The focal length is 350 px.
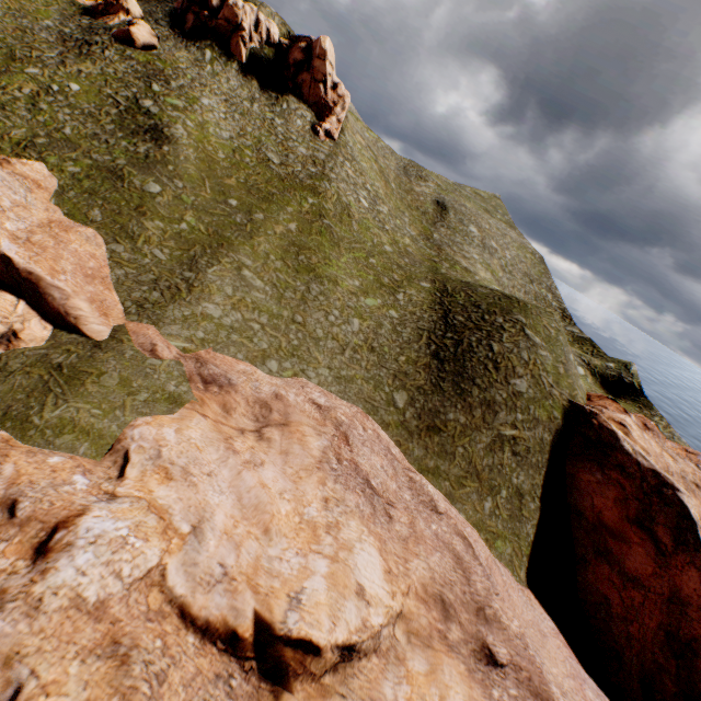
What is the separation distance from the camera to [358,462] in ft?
69.6

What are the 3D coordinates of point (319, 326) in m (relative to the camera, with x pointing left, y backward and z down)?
(2.53, -28.45, -1.91)

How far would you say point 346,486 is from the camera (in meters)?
19.7

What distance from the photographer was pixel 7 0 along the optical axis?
118ft

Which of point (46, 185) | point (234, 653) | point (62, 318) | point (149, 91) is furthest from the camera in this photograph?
point (149, 91)

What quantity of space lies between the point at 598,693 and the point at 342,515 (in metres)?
18.4

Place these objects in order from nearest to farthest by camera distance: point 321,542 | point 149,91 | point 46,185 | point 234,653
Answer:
1. point 234,653
2. point 321,542
3. point 46,185
4. point 149,91

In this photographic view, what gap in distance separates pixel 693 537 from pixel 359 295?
29.4 metres

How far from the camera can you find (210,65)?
42.0m

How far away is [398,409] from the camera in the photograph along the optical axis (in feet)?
88.8

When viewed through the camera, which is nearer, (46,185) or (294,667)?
(294,667)

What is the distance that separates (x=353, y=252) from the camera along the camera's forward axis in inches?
1454

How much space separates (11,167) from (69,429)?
2149 centimetres

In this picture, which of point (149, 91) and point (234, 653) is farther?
point (149, 91)

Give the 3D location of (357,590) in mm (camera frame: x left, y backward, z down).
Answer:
(-322, -15875, 10889)

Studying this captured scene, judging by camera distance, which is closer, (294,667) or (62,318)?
(294,667)

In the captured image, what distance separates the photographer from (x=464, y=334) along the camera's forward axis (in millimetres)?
31797

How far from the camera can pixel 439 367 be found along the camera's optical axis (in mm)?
29797

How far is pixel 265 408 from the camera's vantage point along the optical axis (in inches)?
848

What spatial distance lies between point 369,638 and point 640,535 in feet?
71.5

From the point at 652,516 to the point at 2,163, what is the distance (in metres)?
52.0

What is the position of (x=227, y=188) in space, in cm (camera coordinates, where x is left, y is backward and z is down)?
(1187, -3375, -1556)

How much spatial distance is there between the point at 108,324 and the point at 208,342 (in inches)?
218
